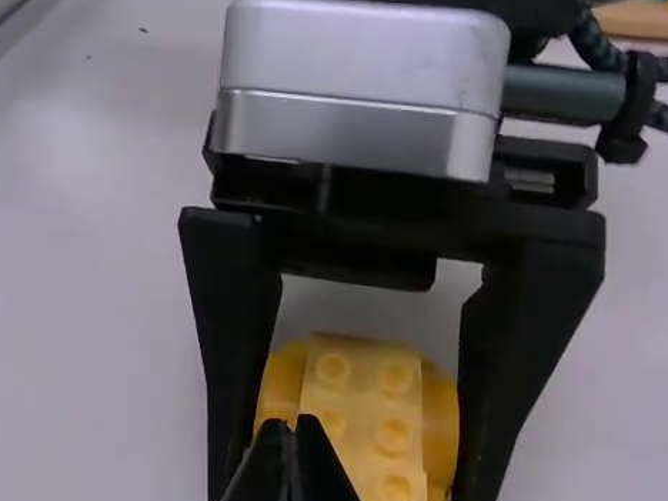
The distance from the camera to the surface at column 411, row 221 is 13 cm.
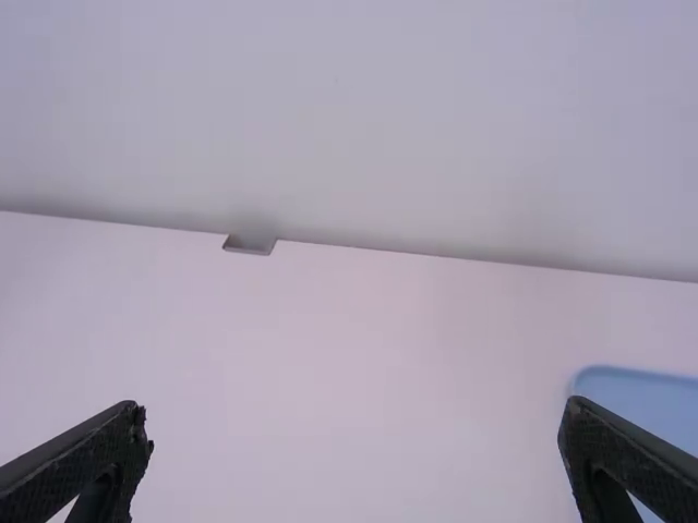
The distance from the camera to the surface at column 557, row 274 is 49 cm.
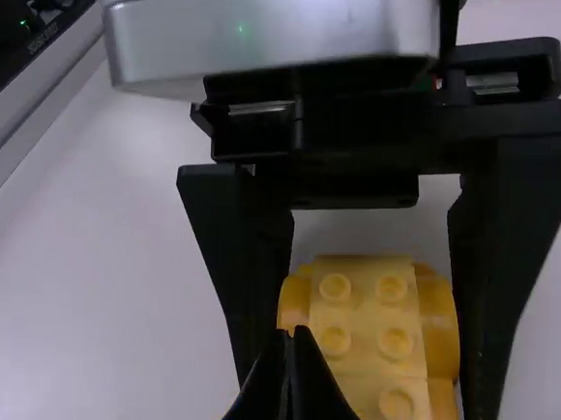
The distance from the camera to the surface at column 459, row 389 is 10 cm.
